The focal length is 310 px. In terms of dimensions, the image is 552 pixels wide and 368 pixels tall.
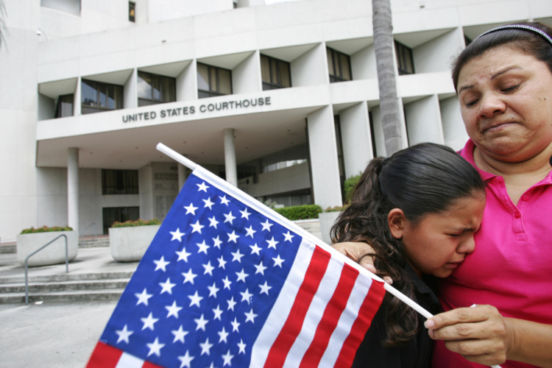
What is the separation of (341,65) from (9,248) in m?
21.5

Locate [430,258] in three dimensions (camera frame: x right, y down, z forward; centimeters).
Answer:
(67, 32, 136)

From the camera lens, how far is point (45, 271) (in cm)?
916

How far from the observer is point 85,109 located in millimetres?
19562

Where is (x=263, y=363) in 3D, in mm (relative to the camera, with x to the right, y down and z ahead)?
(-48, 715, 1243)

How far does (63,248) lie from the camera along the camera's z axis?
1068 cm

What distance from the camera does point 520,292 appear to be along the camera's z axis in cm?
121

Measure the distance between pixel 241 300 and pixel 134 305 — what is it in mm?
412

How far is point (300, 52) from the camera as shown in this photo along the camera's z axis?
18.1m

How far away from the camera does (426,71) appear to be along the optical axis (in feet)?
62.3

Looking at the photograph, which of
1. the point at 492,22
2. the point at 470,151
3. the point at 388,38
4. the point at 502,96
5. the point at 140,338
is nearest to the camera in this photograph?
the point at 140,338

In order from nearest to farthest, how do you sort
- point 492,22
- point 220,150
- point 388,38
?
point 388,38, point 492,22, point 220,150

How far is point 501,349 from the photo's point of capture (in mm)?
1056

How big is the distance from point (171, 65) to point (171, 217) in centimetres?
1924

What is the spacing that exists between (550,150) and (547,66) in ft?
1.18

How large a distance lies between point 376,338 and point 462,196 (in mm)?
699

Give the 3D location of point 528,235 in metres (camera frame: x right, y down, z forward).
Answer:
(0.98, 0.20, 1.22)

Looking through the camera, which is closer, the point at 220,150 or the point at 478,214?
the point at 478,214

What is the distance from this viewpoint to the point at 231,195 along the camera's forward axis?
4.58ft

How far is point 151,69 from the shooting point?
18.7m

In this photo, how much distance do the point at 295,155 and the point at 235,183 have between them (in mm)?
6590

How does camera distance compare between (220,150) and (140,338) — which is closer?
(140,338)

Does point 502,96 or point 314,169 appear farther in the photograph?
point 314,169
